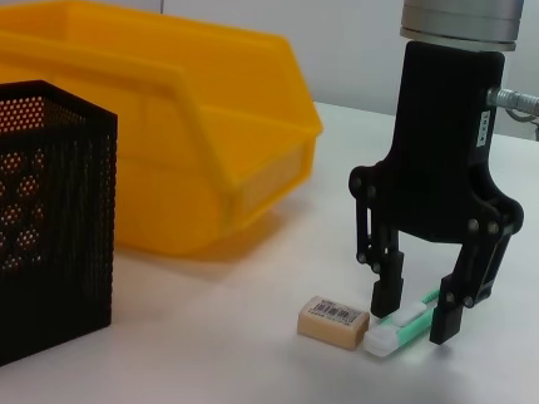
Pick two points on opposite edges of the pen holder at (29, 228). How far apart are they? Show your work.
Physical size ≈ 13.3 cm
Edges: (38, 80), (38, 351)
Size in the image = 351 - 80 = 271 px
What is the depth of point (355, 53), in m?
0.848
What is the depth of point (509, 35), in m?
0.324
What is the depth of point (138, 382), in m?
0.343
